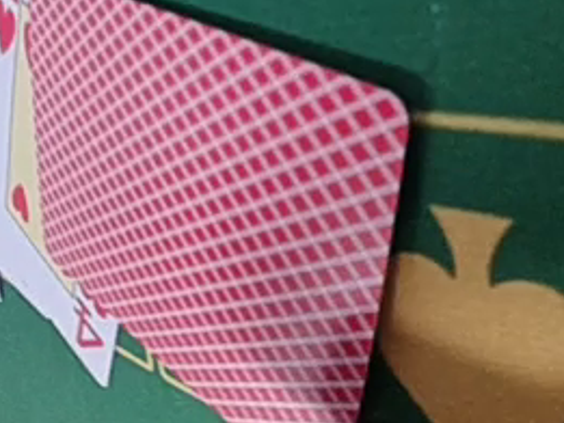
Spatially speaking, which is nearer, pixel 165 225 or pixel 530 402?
pixel 530 402

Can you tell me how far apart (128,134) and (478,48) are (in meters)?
0.066

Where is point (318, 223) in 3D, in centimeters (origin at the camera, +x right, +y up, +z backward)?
(0.4, -0.1, -9.2)

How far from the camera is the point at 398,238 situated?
3.32 inches

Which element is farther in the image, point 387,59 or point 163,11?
point 163,11

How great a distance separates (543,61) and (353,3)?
23 millimetres

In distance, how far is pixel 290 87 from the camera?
0.088m

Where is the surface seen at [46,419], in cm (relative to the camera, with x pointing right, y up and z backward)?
(-6.6, -6.1, -20.0)

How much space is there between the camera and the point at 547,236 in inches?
2.75

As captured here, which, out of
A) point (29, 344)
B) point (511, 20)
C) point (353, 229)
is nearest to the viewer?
point (511, 20)

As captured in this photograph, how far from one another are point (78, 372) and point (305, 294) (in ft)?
0.298

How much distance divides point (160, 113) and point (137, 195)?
18mm

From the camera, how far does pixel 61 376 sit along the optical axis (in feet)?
0.584

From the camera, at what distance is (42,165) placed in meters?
0.147

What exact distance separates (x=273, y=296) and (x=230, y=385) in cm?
2.4

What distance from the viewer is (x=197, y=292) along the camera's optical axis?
117mm

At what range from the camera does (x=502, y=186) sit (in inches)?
2.84

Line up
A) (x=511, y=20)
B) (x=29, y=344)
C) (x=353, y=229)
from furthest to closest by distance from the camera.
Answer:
(x=29, y=344) > (x=353, y=229) > (x=511, y=20)

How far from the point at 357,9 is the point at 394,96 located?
0.41 inches

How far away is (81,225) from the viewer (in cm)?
14.2

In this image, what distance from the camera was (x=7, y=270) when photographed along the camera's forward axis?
18.3 cm

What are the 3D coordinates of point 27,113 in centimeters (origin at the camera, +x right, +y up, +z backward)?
(-5.2, 1.9, -14.6)
